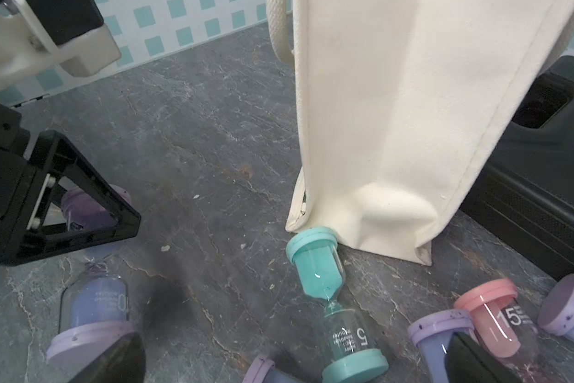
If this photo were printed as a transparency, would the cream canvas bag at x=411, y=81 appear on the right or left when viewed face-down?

Left

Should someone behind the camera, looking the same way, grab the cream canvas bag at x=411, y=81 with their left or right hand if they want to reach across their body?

Left

